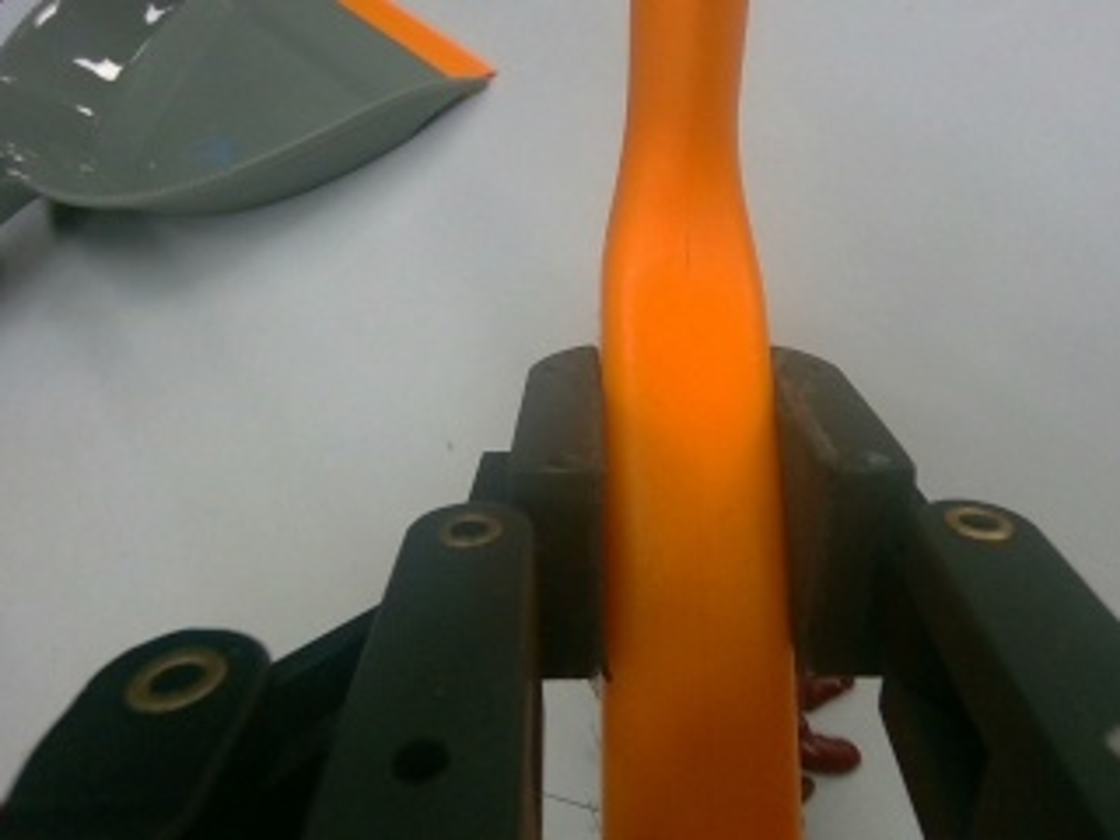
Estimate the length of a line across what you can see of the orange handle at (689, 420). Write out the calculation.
True span ≈ 1.9 cm
Edges: (607, 420), (771, 420)
Span in the image = 771 − 607 = 164 px
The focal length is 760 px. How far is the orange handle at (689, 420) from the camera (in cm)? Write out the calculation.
Depth = focal length × true span / span in the image = 760 × 1.9 / 164 = 8.8 cm
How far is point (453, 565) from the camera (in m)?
0.069
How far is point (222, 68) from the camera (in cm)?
31.2
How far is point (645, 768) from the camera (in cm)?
8.2
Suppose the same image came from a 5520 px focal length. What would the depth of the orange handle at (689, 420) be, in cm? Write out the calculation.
Depth = focal length × true span / span in the image = 5520 × 1.9 / 164 = 64.0 cm
